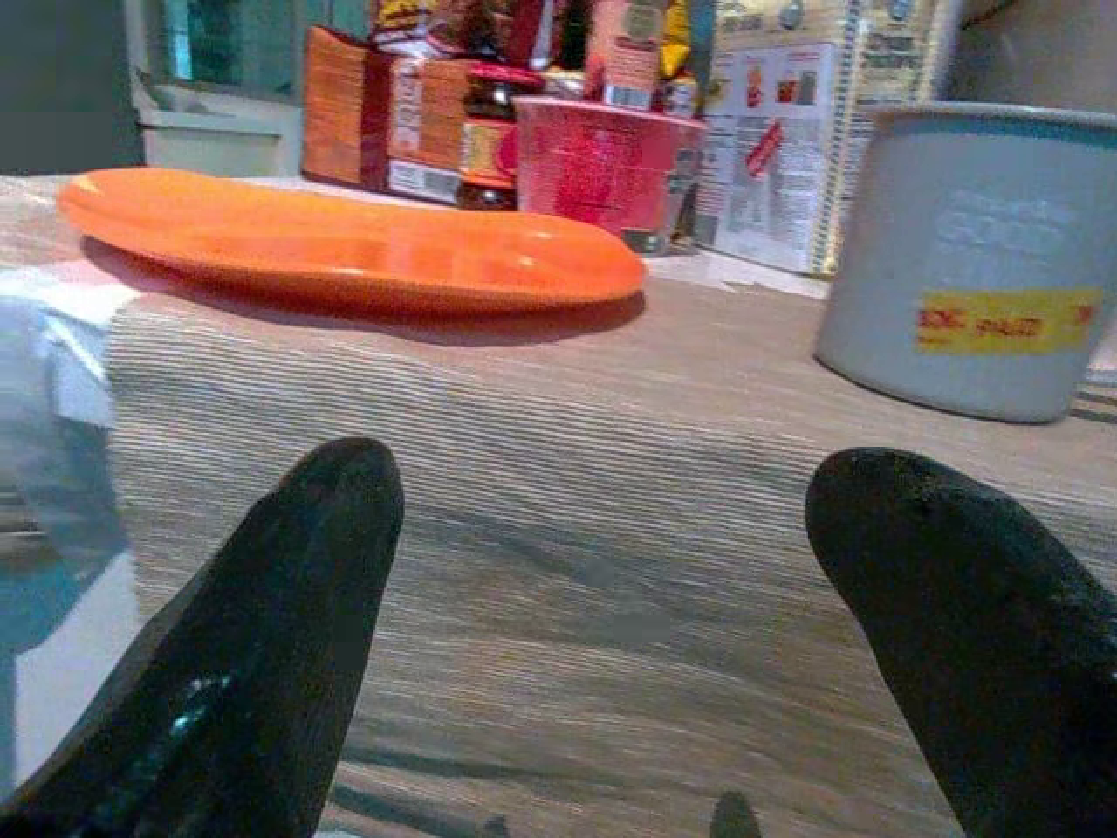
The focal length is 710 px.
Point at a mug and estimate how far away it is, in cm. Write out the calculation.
Pixel: (978, 255)
Endpoints: (943, 409), (1021, 107)
Size in pixels = sqrt((1021 - 943)^2 + (409 - 107)^2) = 312 px
Real size ≈ 8.0 cm
Depth = focal length * real size / size in pixels = 710 * 8.0 / 312 = 18.2 cm
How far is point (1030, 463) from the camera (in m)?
0.171
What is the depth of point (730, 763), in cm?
20.0
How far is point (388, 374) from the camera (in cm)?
17.6
